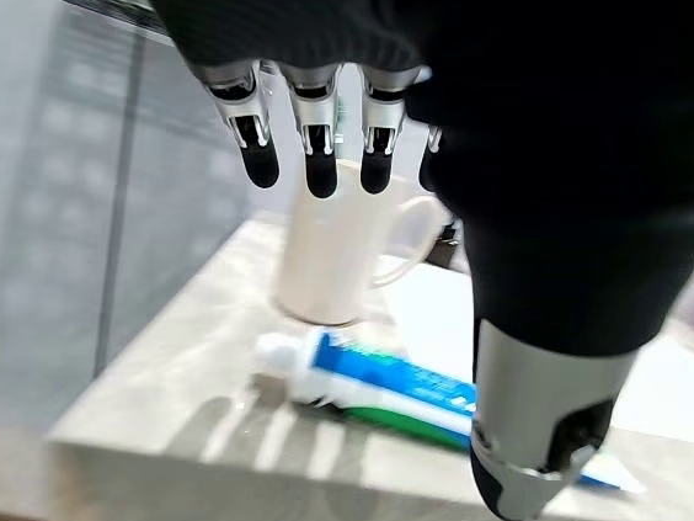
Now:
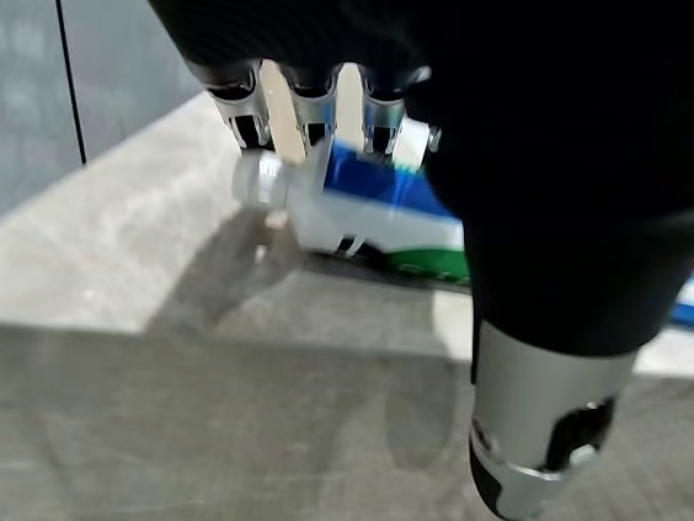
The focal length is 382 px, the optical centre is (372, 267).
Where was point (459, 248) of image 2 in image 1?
[396, 402]
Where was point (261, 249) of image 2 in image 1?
[263, 400]
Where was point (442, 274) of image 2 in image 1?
[384, 419]
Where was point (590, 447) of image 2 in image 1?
on the gripper
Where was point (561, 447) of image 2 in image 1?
on the gripper
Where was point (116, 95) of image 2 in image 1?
[147, 219]
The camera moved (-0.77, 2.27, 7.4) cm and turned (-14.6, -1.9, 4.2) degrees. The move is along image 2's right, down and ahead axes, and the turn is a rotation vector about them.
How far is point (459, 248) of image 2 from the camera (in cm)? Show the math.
Same point in image 1: (396, 402)
Lens distortion: small
Without the rotation = (396, 402) rotated by (14.6, 1.9, -4.2) degrees = (413, 297)
Disparity in y = 297 - 248 = 49 px
Pixels from centre = 297 - 267 = 30 px
Depth = (focal length × move down - pixels from centre × move ahead) / disparity = (382 × 2.27 - 30 × 7.4) / 49 = (867.14 - 222) / 49 = 645.14 / 49 = 13.2 cm
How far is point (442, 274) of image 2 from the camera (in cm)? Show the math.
Same point in image 1: (384, 419)
Lens distortion: small
Without the rotation = (384, 419) rotated by (14.6, 1.9, -4.2) degrees = (403, 313)
Disparity in x = 403 - 442 = -39 px
Pixels from centre = 403 - 372 = 31 px
Depth = (focal length × move right - pixels from centre × move ahead) / disparity = (382 × (-0.77) - 31 × 7.4) / (-39) = (-294.14 - 229.4) / (-39) = -523.54 / (-39) = 13.4 cm
